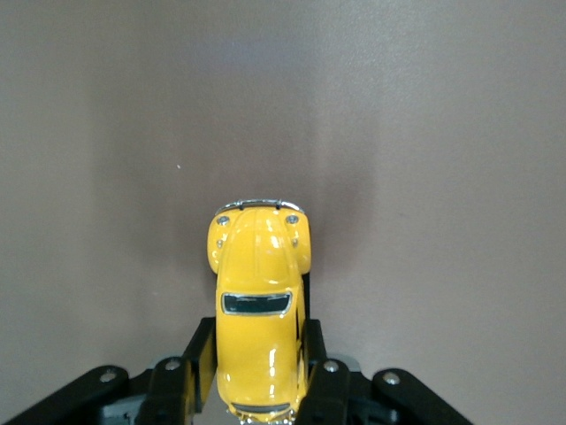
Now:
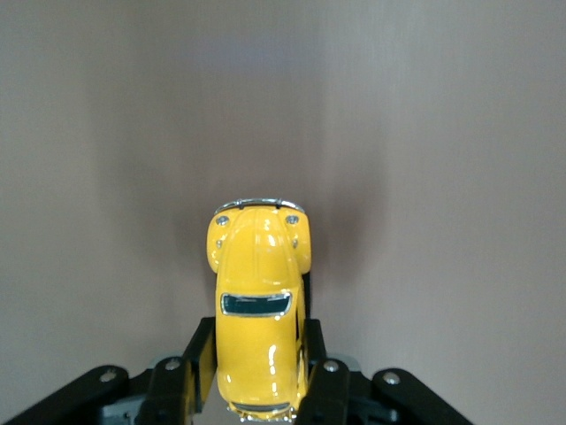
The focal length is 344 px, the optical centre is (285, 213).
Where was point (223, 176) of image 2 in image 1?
[184, 222]
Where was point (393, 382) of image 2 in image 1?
on the gripper
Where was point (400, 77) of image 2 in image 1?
[350, 144]
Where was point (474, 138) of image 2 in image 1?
[413, 202]
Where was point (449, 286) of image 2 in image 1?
[387, 332]
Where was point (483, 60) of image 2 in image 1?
[423, 135]
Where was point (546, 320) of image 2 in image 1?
[470, 366]
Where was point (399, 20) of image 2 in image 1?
[351, 95]
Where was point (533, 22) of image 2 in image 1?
[464, 108]
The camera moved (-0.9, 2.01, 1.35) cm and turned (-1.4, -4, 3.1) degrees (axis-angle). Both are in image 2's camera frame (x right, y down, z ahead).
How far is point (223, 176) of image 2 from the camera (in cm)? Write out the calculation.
Same point in image 1: (184, 222)
Lens distortion: small
Corrected for the turn = (184, 222) rotated by (1.4, 4, -3.1) degrees = (210, 218)
Disparity in y = 218 - 176 = 42 px
Pixels from centre = 218 - 213 = 5 px
Depth = (focal length * move down - pixels from centre * move ahead) / disparity = (344 * 2.01 - 5 * 1.35) / 42 = (691.44 - 6.75) / 42 = 684.69 / 42 = 16.3 cm
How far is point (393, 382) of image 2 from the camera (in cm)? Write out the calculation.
Same point in image 1: it moves with the camera, so can't triangulate
Depth by eye ≈ 10.6 cm
